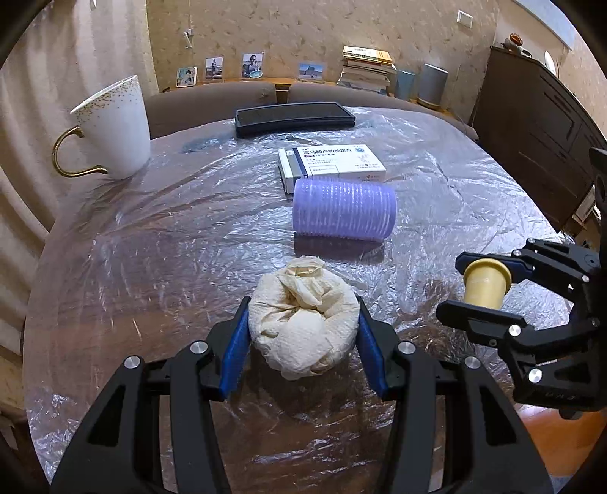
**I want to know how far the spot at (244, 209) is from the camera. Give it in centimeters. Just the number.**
17.9

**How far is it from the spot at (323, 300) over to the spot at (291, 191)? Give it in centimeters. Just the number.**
11.2

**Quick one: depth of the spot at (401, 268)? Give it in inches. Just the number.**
5.9

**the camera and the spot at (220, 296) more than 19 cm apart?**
No

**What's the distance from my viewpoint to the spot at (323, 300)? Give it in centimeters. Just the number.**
10.7

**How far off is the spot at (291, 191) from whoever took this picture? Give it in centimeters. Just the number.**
19.1

